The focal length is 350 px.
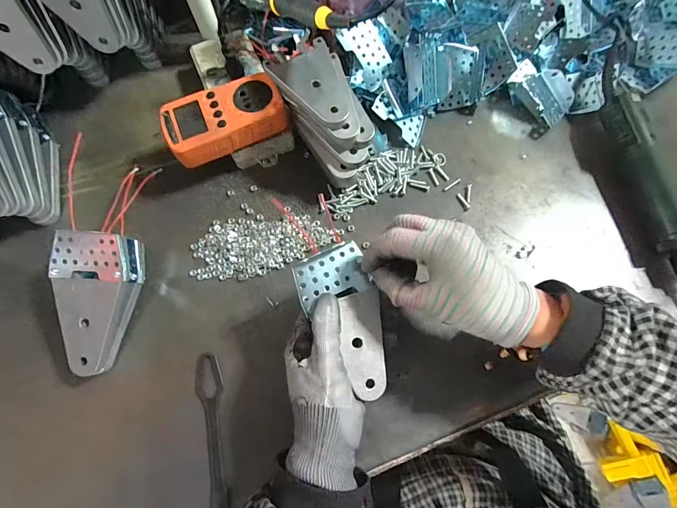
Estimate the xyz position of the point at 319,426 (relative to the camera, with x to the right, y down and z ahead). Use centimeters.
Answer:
(-1.4, 12.6, 25.5)

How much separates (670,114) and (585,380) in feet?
1.42

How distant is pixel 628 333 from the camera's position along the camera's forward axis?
248 mm

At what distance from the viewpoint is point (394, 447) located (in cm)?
32.6

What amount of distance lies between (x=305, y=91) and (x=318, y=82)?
0.063 feet

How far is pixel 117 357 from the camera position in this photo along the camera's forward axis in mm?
365

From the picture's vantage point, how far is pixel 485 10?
46.1cm

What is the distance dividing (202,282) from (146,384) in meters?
0.12

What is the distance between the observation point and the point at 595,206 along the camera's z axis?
403 mm

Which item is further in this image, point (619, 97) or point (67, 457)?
point (619, 97)

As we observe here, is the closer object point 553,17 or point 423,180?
point 423,180

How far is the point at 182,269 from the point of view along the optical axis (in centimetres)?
39.4

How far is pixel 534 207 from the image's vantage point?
0.40 meters

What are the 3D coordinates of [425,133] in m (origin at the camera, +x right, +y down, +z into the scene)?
(0.110, -0.150, 0.444)

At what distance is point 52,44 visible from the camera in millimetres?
390

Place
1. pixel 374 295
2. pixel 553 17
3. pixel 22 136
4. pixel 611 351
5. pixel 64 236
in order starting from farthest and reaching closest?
pixel 553 17 > pixel 22 136 > pixel 64 236 > pixel 374 295 > pixel 611 351

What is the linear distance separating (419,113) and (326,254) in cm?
24.9

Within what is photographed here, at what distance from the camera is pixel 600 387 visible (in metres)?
0.25

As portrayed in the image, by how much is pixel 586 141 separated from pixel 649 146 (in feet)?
0.20

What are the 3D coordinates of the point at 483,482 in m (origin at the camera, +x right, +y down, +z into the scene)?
(0.152, 0.239, 0.357)

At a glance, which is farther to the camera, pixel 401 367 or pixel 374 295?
pixel 401 367

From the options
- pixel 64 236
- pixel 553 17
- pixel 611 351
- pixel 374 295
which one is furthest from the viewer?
pixel 553 17

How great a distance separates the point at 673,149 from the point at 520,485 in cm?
45.7
